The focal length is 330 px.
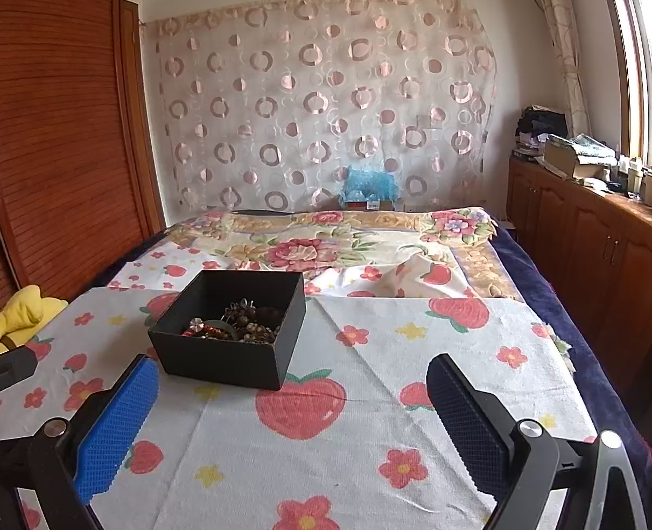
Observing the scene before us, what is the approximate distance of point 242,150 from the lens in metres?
2.06

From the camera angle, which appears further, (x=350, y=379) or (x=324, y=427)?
(x=350, y=379)

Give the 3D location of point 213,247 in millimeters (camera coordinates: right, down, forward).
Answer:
(-438, -69, 1245)

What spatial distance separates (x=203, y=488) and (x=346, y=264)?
94.1 centimetres

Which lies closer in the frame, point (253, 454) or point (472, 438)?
point (472, 438)

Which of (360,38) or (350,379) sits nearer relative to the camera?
(350,379)

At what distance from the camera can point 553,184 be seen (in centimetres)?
141.9

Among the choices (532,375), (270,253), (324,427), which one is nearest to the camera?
(324,427)

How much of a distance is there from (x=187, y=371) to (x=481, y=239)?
1.19m

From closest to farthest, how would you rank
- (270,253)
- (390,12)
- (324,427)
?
(324,427) < (270,253) < (390,12)

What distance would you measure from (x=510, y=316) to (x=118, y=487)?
1.428ft

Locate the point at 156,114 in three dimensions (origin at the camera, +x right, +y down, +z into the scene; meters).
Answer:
(-1.179, -1.076, 1.956)

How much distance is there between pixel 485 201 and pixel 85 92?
2289 millimetres

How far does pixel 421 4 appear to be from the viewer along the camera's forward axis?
1.53 meters

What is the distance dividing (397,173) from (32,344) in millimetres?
2072

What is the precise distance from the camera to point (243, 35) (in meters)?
1.71

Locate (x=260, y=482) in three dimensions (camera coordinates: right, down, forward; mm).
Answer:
(-43, 157, 199)

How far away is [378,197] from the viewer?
6.614 feet

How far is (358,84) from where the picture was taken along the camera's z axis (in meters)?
1.83

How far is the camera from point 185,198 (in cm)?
223.1

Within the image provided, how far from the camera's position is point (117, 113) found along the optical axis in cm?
105.4

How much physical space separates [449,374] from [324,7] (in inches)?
87.48

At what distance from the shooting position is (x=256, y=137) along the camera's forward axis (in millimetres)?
2015
